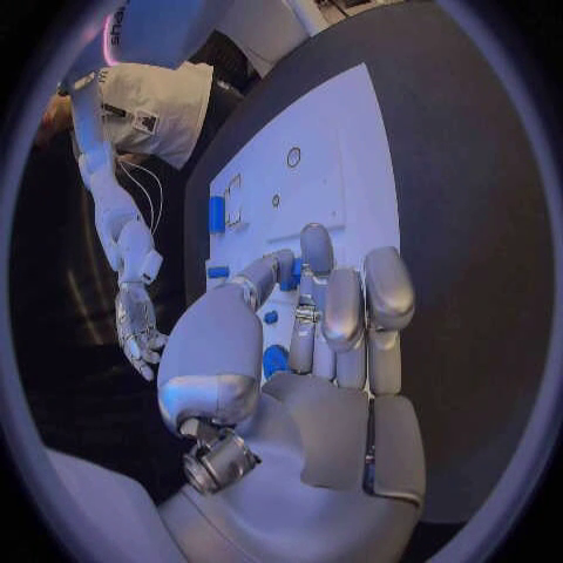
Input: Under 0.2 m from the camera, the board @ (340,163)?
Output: Yep
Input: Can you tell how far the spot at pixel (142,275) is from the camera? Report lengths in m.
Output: 0.241 m
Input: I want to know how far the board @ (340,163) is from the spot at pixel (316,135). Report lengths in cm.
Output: 4.7 cm
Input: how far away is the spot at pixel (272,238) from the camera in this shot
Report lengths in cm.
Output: 20.9 cm
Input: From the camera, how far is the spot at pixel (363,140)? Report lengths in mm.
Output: 126 mm
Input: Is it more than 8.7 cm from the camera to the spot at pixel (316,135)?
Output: Yep
